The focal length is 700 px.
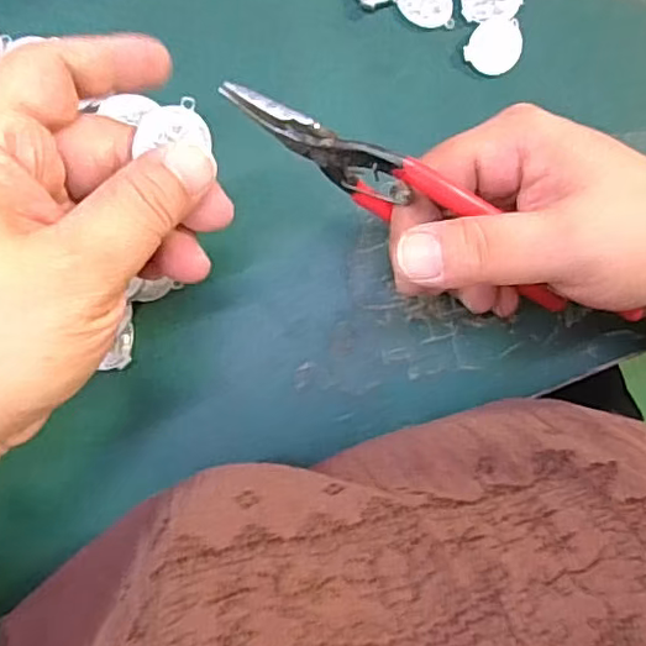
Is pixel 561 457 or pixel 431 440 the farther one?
pixel 431 440

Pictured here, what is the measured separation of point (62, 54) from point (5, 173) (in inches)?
1.65

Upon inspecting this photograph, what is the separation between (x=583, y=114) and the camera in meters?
0.294

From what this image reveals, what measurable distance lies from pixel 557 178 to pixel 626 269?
3.5 cm

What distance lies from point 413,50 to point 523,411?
0.516ft

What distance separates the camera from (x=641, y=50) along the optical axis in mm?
294

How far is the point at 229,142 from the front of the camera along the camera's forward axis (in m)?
0.287

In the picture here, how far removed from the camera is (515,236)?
0.664ft

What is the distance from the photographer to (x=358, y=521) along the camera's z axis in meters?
0.207

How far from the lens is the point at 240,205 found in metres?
0.288

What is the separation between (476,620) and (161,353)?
0.531 ft

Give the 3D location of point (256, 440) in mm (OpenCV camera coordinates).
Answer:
(-25, 46, 283)

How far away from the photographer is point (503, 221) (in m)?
0.204

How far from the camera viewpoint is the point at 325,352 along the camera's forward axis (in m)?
0.283

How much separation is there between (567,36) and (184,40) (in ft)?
0.534

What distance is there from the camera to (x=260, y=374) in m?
0.283

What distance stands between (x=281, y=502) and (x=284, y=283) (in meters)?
0.097

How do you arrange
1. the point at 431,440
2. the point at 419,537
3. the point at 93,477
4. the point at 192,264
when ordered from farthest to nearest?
the point at 93,477
the point at 431,440
the point at 192,264
the point at 419,537

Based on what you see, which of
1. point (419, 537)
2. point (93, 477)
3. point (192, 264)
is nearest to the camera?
point (419, 537)

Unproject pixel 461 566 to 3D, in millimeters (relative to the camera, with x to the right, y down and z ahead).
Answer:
(37, 64, 183)

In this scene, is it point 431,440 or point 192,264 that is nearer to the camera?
point 192,264

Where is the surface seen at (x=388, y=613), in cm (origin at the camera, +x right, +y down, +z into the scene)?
(1.7, 7.4, 18.0)

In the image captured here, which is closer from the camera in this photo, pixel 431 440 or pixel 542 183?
pixel 542 183
